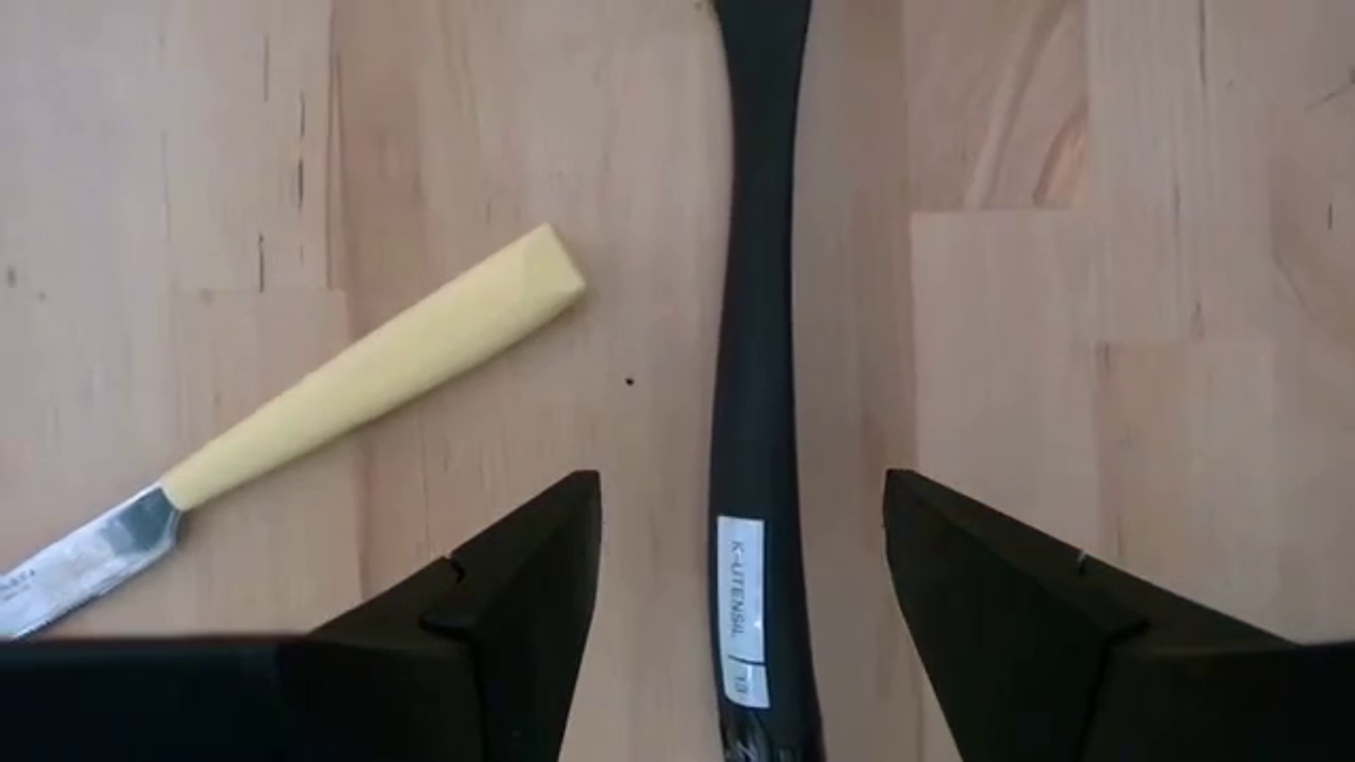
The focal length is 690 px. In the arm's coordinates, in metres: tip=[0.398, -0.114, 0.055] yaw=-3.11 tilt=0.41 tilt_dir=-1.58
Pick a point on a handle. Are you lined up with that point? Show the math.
Handle: at (765, 363)
Spot straight below the gripper: (728, 487)
Error right in the image ≈ 0.009 m
Error up in the image ≈ 0.027 m
Image right, in the arm's axes = (cos(yaw), sin(yaw)) = (cos(-3.11), sin(-3.11)) = (-1.000, -0.032)
Image up, in the arm's axes = (-sin(yaw), cos(yaw)) = (0.032, -1.000)
Move = error right · image right + error up · image up = 0.009 · (-1.000, -0.032) + 0.027 · (0.032, -1.000) = (-0.008, -0.027) m
Target = tip + move = (0.398, -0.114) + (-0.008, -0.027) = (0.390, -0.141) m
Distance to move = √((-0.008)² + (-0.027)²) = 0.028 m
Lined up (within 0.02 m)? 0.028 ≥ 0.02, so no
